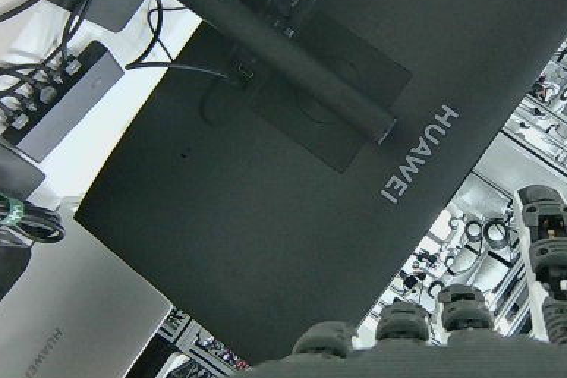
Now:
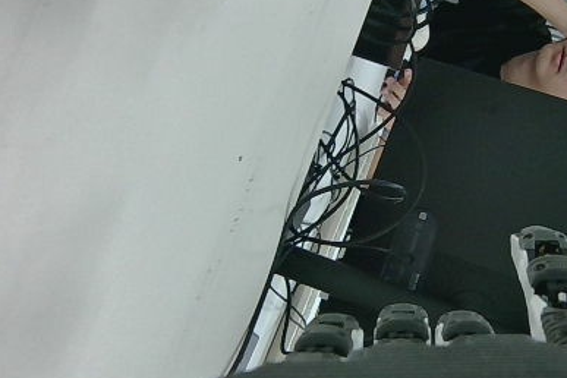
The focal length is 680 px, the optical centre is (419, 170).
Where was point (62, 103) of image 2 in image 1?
out of view
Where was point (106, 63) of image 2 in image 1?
out of view
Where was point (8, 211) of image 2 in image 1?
out of view
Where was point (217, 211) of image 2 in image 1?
out of view
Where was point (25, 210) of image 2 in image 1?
out of view
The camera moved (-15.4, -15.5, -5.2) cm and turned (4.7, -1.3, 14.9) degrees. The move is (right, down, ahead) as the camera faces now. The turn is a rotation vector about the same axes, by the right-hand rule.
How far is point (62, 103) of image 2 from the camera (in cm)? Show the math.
Match in image 1: out of view, so can't triangulate
Depth by eye: about 21.8 cm
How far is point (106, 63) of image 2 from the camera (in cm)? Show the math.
Match in image 1: out of view, so can't triangulate
Depth by eye: about 23.3 cm
